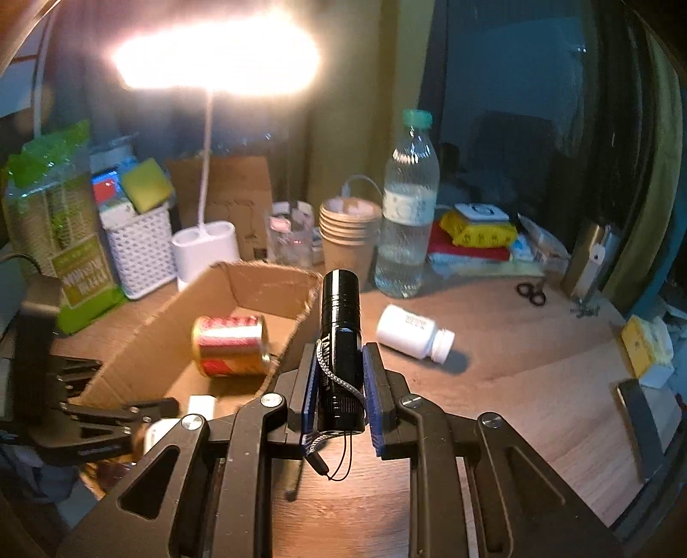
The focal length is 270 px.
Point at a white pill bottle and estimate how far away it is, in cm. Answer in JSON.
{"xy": [416, 336], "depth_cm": 24.4}
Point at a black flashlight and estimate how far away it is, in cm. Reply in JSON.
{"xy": [342, 413], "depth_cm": 9.6}
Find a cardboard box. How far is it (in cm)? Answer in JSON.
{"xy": [239, 186], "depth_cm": 32.3}
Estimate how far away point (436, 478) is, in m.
0.046
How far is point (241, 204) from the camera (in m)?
0.342
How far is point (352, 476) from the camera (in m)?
0.161
